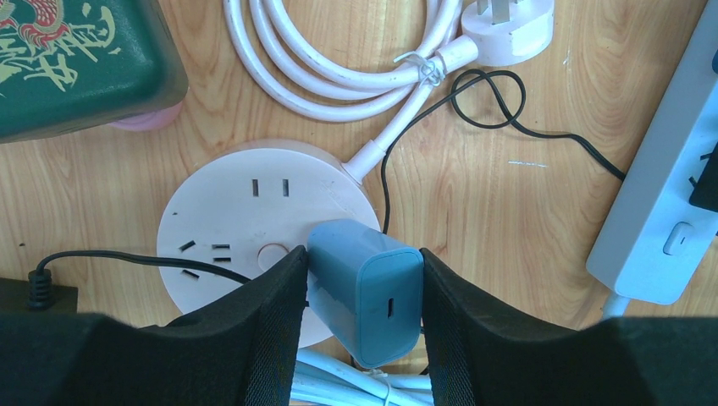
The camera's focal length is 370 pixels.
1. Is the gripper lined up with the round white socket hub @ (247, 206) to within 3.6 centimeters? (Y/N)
N
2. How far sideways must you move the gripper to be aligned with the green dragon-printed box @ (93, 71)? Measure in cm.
left: 6.2
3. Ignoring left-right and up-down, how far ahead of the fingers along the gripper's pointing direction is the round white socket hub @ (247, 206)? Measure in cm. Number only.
1.7
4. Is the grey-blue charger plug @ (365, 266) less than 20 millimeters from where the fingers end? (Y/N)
N
